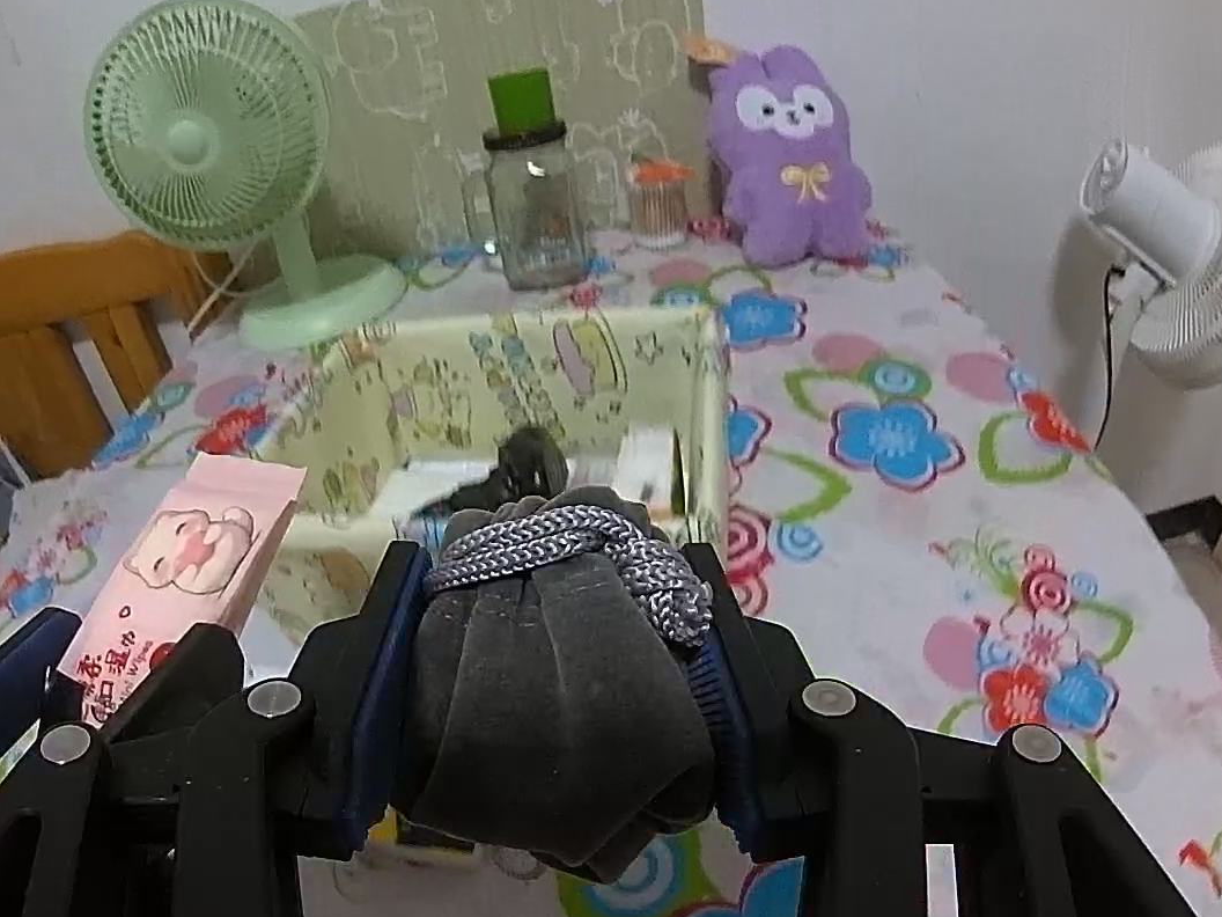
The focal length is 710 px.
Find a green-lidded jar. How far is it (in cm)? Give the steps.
Pixel: (531, 166)
Edge pixels: (489, 187), (573, 173)
Apparent span = sqrt((573 - 489)^2 + (187 - 173)^2) = 85 px
True span ≈ 7.2 cm
Distance = focal length * true span / apparent span = 710 * 7.2 / 85 = 60.1 cm
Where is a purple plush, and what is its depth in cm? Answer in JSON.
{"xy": [795, 197], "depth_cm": 56.5}
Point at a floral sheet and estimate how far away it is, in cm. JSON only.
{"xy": [949, 558], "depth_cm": 29.4}
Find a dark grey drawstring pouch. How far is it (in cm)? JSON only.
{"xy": [557, 735], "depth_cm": 7.8}
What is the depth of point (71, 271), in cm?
73.6
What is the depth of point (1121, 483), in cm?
91.7
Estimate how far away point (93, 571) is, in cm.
38.4
